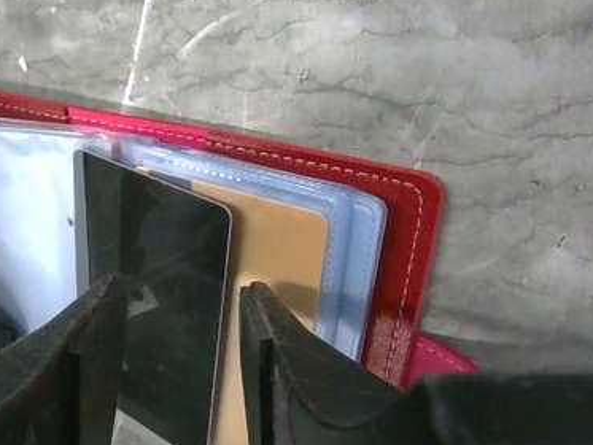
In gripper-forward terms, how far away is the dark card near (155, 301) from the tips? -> Roughly 1.2 cm.
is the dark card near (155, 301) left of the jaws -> yes
